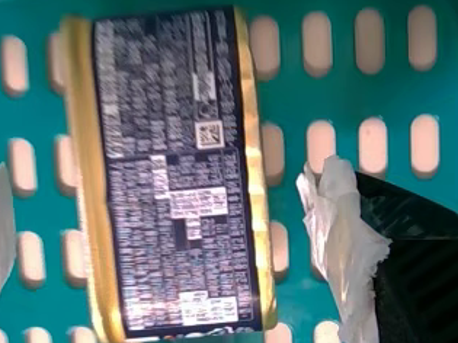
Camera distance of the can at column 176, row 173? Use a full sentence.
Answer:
From the lens, the can at column 176, row 173 is about 152 millimeters away.
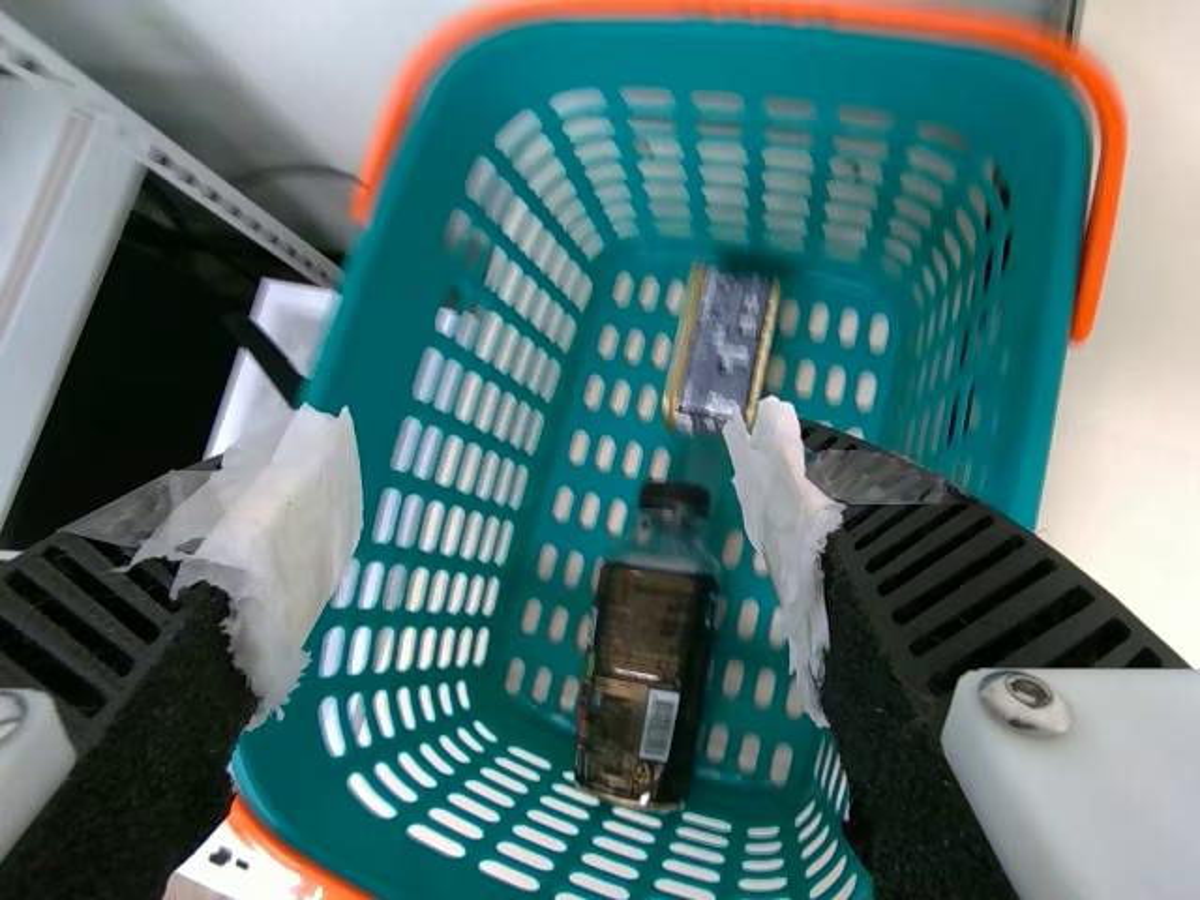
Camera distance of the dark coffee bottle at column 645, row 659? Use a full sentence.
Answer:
From the lens, the dark coffee bottle at column 645, row 659 is about 367 millimeters away.
